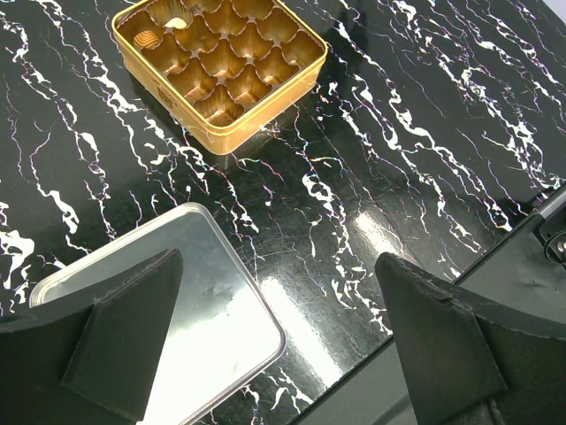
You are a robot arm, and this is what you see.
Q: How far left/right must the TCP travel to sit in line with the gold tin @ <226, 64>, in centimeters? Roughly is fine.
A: 7 cm left
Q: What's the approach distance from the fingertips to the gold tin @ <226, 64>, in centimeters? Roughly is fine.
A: 32 cm
